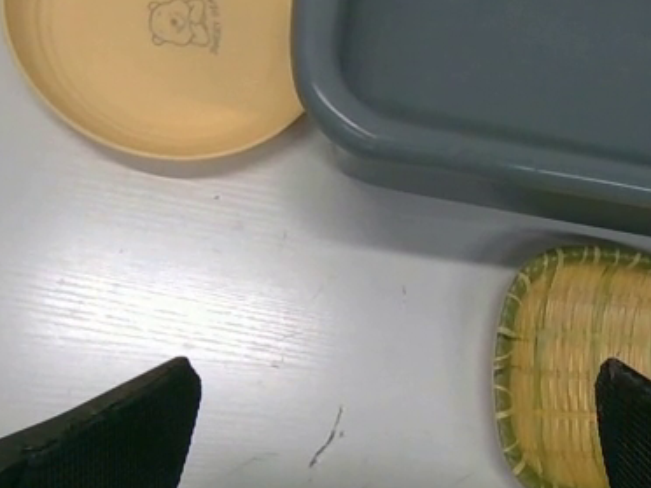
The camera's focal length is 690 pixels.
Which side should I shove the yellow-green woven tray at (585, 305) from, left or right, so it slides out of the frame across the closer side edge?
=> left
If this photo were flipped top-to-bottom, on which side would the yellow-green woven tray at (585, 305) appear, left or right?
=> right
